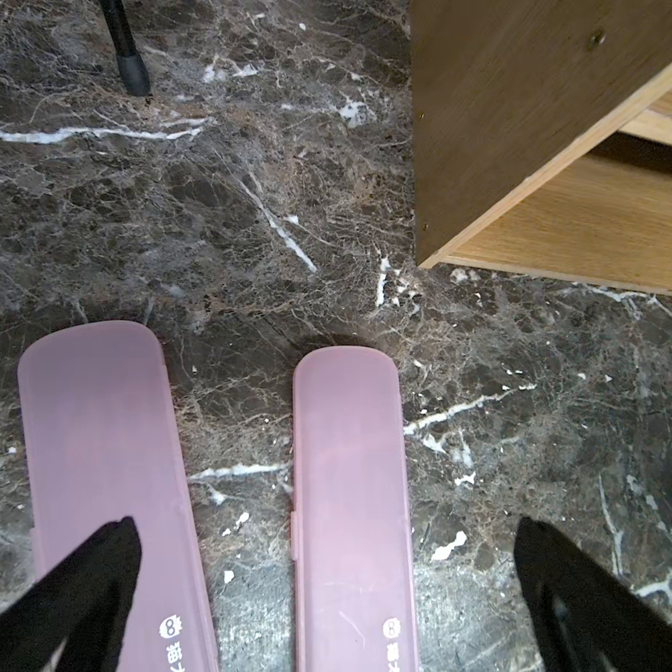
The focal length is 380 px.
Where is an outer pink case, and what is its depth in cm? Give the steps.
Location: (356, 626)
Edge pixels: (293, 512), (408, 507)
Size in pixels = sqrt((408 - 293)^2 + (512 - 507)^2) = 115 px
True size ≈ 7.4 cm
Distance = focal length * true size / size in pixels = 380 * 7.4 / 115 = 24.5 cm
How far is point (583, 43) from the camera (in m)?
0.165
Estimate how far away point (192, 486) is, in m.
0.233
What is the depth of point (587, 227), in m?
0.337
